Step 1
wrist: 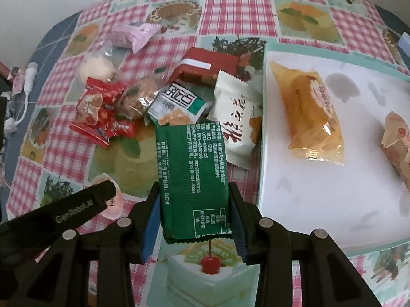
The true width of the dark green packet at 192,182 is 38 mm.
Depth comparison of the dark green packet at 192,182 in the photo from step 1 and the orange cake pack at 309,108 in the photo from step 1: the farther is the orange cake pack.
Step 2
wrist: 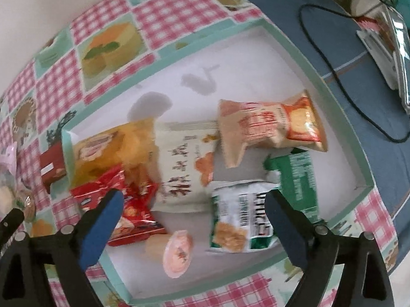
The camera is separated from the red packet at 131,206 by 161 mm.
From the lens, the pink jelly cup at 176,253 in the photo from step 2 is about 139 mm away.
